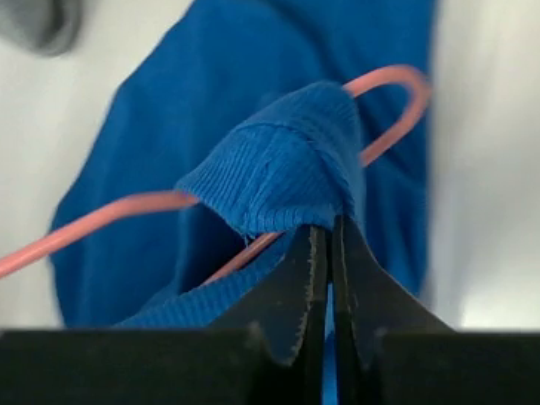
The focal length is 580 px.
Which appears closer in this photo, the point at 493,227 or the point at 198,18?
the point at 493,227

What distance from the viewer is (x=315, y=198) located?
0.469ft

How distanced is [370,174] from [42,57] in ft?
1.032

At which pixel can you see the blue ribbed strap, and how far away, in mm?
(287, 165), 143 mm

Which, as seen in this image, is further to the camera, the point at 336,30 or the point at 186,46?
the point at 186,46

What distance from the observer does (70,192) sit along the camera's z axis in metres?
0.411

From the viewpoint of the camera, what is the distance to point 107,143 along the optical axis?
0.388 m

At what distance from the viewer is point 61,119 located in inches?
17.35

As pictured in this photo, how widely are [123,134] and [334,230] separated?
270 mm

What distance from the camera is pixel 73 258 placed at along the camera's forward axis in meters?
0.393

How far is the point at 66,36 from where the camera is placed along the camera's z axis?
42.9cm

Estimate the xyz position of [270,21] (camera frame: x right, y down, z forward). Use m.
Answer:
(0.000, -0.096, 0.304)

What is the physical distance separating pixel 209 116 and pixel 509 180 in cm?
17.4

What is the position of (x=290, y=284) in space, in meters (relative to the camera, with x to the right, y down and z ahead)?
(0.004, 0.014, 0.102)

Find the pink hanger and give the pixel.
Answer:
(79,224)

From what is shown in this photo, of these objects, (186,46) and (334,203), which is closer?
(334,203)

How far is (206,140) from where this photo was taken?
0.338m

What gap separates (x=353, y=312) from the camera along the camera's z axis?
0.088 metres

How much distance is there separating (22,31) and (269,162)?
12.88 inches
